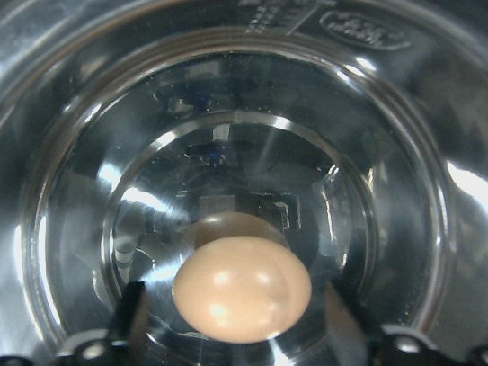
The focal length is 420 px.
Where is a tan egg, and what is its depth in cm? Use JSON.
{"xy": [243, 290], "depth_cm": 15.2}
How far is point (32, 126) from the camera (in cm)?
15.0
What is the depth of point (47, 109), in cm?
15.0
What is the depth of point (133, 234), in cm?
20.1
